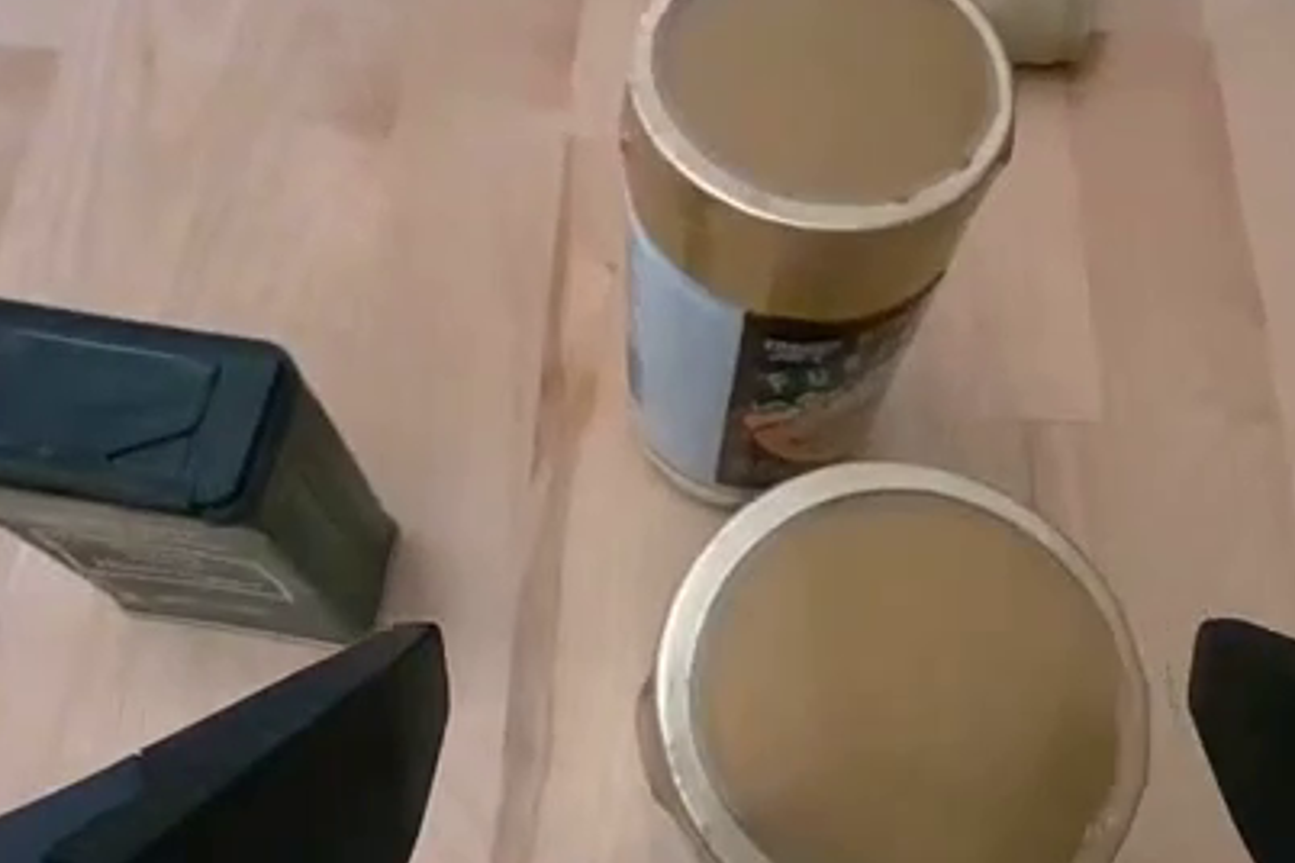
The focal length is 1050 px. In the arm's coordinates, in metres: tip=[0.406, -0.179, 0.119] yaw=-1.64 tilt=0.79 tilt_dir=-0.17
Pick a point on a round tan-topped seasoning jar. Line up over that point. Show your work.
Round tan-topped seasoning jar: pixel (890, 700)
Going straight down, the gripper lands at: (788, 708)
Gap right in the picture: about 0.012 m
Gap up in the picture: about 0.002 m
Picture right, in the arm's axes = (cos(yaw), sin(yaw)) = (cos(-1.64), sin(-1.64)) = (-0.069, -0.998)
Picture up, in the arm's axes = (-sin(yaw), cos(yaw)) = (0.998, -0.069)
Move = gap right * picture right + gap up * picture up = 0.012 * (-0.069, -0.998) + 0.002 * (0.998, -0.069) = (0.001, -0.012) m
Goal = tip + move = (0.406, -0.179) + (0.001, -0.012) = (0.407, -0.191) m
Distance to move = sqrt(0.001^2 + (-0.012)^2) = 0.012 m
Already lined up (within 0.02 m)? 0.012 < 0.02, so yes
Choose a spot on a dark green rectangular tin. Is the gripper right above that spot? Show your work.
Dark green rectangular tin: pixel (140, 465)
Going straight down, the gripper lands at: (788, 708)
Gap right in the picture: about -0.093 m
Gap up in the picture: about 0.042 m
Picture right, in the arm's axes = (cos(yaw), sin(yaw)) = (cos(-1.64), sin(-1.64)) = (-0.069, -0.998)
Picture up, in the arm's axes = (-sin(yaw), cos(yaw)) = (0.998, -0.069)
Move = gap right * picture right + gap up * picture up = -0.093 * (-0.069, -0.998) + 0.042 * (0.998, -0.069) = (0.048, 0.090) m
Goal = tip + move = (0.406, -0.179) + (0.048, 0.090) = (0.454, -0.089) m
Distance to move = sqrt(0.048^2 + 0.090^2) = 0.102 m
Lined up (within 0.02 m)? 0.102 >= 0.02, so no
